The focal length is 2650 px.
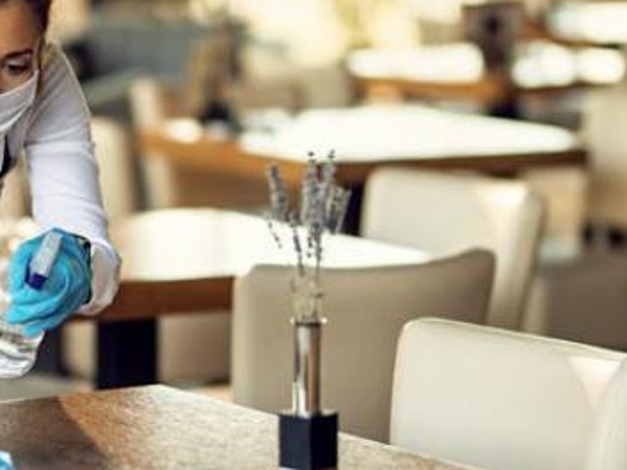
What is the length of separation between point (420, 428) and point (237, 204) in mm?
4513

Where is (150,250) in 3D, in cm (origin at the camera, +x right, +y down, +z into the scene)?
(-32, 3, 517)

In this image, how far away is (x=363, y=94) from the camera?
33.1 feet

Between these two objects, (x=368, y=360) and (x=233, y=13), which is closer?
(x=368, y=360)

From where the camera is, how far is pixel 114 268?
352 cm

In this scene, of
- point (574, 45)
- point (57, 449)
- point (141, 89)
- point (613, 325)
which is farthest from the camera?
point (574, 45)

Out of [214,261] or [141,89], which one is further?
[141,89]

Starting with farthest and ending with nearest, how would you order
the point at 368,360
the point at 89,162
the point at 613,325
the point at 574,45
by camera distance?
1. the point at 574,45
2. the point at 613,325
3. the point at 368,360
4. the point at 89,162

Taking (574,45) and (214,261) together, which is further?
(574,45)

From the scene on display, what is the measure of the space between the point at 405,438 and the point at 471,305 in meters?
0.85

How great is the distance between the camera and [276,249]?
5.14 metres

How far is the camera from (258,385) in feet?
14.1

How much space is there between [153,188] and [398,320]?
362 cm

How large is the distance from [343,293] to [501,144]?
2954 mm

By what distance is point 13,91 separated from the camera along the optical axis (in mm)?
3295

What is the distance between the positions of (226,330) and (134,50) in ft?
23.4

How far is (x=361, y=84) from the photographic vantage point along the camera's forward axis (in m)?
9.92

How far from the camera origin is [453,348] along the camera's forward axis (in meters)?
3.44

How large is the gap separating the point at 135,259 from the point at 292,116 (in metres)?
2.95

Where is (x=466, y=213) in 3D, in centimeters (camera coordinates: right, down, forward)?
(31, -4, 533)

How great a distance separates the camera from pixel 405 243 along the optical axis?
5.45m

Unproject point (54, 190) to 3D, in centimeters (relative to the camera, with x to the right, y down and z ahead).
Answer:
(-35, -6, 353)

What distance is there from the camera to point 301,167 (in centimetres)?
663
